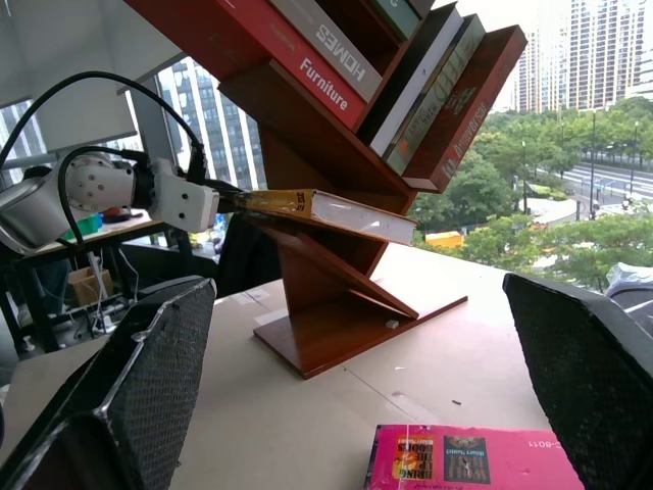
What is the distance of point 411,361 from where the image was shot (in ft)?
1.46

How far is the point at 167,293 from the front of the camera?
0.273 feet

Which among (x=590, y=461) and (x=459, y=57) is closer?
(x=590, y=461)

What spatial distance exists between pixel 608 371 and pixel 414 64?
1.489ft

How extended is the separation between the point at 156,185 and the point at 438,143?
11.79 inches

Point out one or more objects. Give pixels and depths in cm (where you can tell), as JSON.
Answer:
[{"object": "bookshelf", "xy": [337, 327]}, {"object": "book", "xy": [327, 208], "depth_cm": 35.2}]

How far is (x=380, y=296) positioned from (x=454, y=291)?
13.7 cm

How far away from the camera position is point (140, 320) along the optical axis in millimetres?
71

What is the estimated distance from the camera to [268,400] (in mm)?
426

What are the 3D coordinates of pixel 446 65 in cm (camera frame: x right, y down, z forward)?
(14.6, -20.9, 46.6)

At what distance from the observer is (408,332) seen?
0.50 meters

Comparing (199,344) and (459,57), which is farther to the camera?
(459,57)

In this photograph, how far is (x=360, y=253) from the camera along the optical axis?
0.57m

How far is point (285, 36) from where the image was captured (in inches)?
13.36

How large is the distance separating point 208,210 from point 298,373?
21.1 centimetres

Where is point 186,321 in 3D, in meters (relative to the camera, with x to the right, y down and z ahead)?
(-0.028, 0.016, 0.083)

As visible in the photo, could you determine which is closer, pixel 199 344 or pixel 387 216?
pixel 199 344

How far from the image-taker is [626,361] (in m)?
0.06
